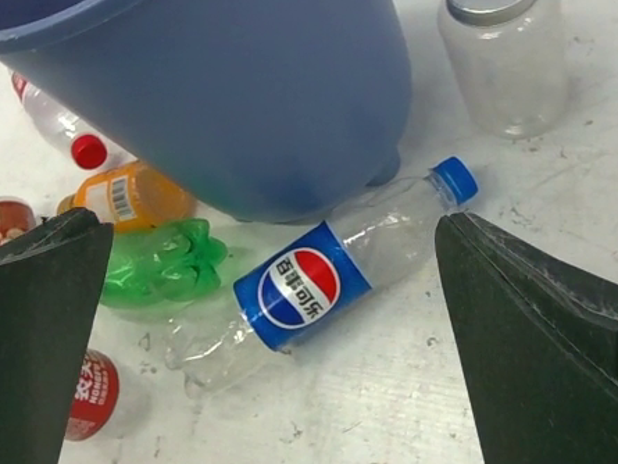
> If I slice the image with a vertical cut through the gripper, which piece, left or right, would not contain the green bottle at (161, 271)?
right
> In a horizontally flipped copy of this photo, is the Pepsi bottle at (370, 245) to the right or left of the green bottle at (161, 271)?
left
